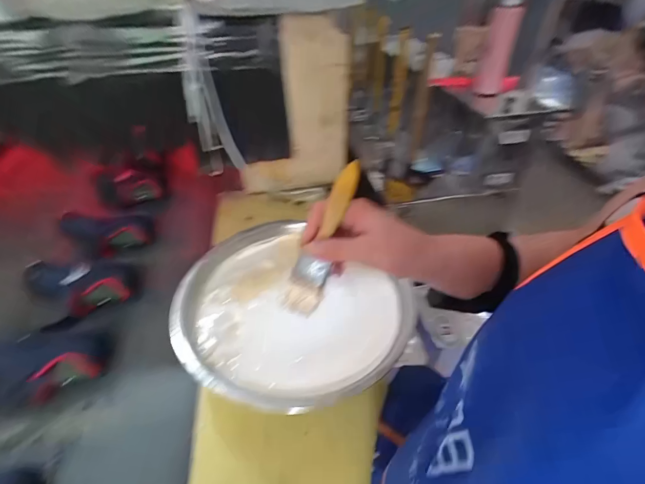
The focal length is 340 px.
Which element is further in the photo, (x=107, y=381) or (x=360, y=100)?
(x=360, y=100)

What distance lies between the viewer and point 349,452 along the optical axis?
418 millimetres

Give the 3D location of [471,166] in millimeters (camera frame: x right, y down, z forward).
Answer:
(458, -232, 1054)

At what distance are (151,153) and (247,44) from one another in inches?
21.66

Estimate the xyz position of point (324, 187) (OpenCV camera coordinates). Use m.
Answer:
(0.004, -0.141, 0.889)

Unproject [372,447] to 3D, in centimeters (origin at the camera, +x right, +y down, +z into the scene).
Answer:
(6.2, 25.1, 41.8)

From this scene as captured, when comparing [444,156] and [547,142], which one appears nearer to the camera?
[444,156]

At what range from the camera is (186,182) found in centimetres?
114.7

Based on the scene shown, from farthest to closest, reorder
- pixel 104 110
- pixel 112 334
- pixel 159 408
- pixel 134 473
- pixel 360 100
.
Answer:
pixel 360 100 > pixel 104 110 > pixel 112 334 > pixel 159 408 > pixel 134 473

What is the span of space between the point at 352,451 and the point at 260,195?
2.003ft

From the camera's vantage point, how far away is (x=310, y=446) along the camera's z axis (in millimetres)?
420

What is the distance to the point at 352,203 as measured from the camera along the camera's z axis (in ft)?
1.135

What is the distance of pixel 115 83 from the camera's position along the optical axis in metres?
0.907

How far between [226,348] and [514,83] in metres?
0.981

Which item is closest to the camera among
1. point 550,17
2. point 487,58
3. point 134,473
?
point 134,473

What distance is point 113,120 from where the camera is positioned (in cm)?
101.7

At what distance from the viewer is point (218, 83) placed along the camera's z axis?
28.28 inches

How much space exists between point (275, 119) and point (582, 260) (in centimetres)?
67.9

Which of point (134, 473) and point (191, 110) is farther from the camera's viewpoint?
point (191, 110)

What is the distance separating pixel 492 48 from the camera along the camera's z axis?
0.867 m

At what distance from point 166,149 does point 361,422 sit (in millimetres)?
953

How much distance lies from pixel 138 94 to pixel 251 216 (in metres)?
0.467

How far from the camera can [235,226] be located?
2.770 feet
